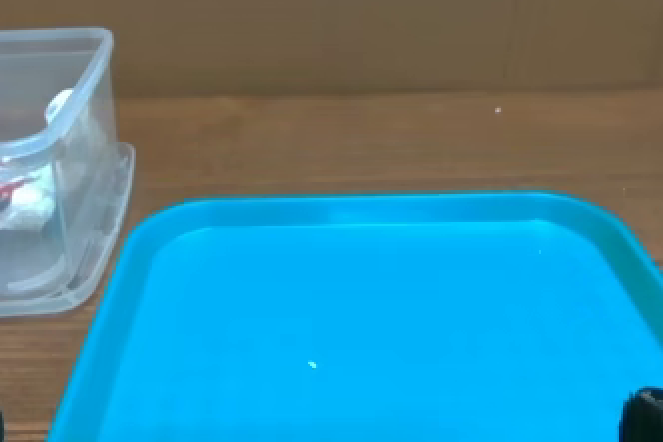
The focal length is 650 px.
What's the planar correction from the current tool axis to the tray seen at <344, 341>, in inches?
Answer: 0.6 inches right and 5.8 inches down
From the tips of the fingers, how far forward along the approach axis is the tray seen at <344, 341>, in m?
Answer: approximately 0.193 meters
